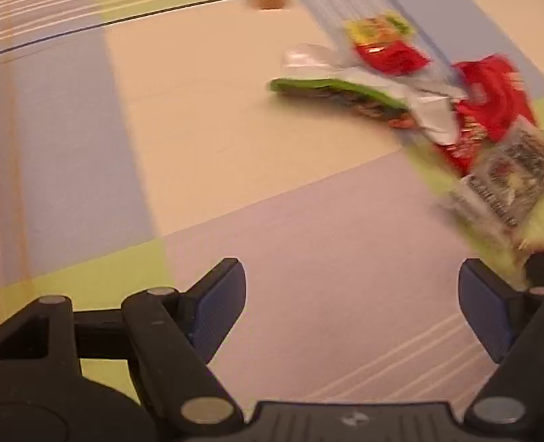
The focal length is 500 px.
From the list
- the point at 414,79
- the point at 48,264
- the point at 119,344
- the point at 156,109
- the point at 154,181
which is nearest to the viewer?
the point at 119,344

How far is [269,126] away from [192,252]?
0.090 m

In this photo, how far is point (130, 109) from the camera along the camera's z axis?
28.4 cm

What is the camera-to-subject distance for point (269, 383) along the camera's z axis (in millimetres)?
211

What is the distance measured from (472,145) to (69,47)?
26.9 centimetres

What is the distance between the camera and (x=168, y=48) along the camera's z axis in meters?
0.314

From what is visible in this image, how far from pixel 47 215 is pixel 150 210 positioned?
0.184 feet

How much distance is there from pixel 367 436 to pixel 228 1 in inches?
13.54

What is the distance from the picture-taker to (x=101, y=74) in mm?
297

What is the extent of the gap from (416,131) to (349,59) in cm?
7.2

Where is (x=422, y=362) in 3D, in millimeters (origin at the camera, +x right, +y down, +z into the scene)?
(67, 67, 218)

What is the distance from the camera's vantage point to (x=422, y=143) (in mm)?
286

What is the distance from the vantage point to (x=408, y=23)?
1.143ft

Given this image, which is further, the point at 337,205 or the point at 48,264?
the point at 337,205

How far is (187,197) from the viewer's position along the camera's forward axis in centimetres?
25.8

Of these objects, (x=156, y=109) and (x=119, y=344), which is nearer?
(x=119, y=344)

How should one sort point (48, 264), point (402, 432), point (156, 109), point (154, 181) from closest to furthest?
point (402, 432), point (48, 264), point (154, 181), point (156, 109)

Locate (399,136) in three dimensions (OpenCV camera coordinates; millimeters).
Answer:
(75, -50, 288)

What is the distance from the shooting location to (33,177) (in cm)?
25.6

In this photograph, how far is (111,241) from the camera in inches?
9.47

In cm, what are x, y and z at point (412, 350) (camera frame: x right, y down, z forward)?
(6.3, 6.2, 22.1)

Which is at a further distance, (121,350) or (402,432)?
(121,350)

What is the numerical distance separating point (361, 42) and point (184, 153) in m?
0.147
